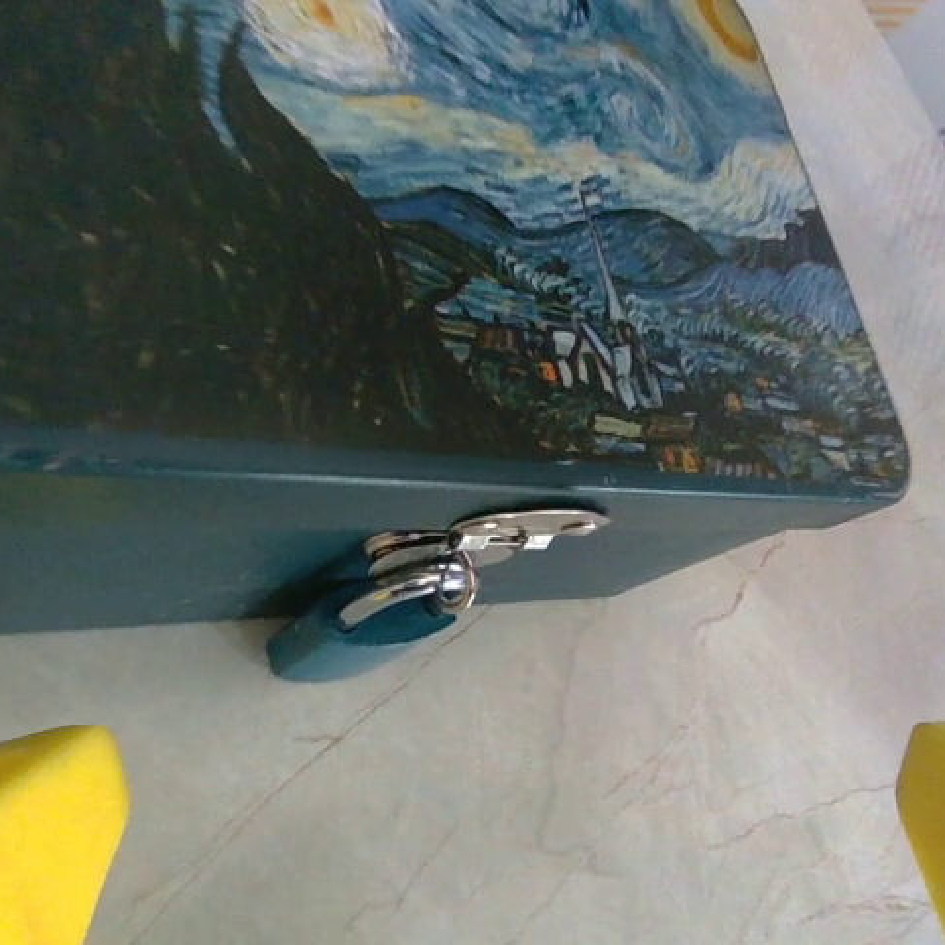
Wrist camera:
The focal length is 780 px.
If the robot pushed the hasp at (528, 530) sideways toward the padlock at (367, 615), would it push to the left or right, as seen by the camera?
left
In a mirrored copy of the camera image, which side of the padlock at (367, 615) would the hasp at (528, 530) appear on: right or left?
left
